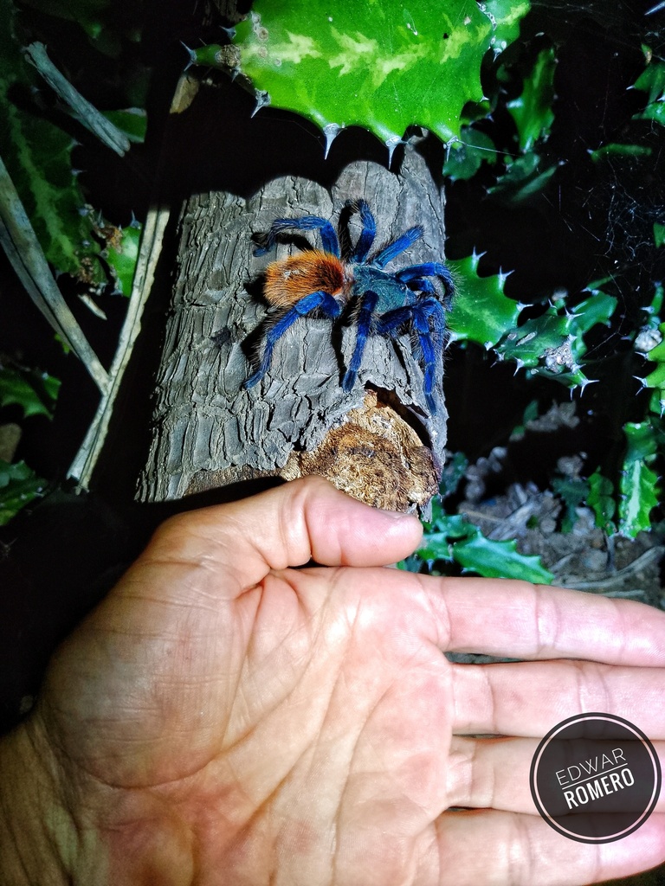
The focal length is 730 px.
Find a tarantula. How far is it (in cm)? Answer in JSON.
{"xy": [357, 291], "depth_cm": 25.2}
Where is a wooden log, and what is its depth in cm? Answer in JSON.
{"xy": [304, 357], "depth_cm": 22.1}
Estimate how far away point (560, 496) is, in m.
0.342
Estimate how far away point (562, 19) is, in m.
0.226
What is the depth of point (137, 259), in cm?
26.1
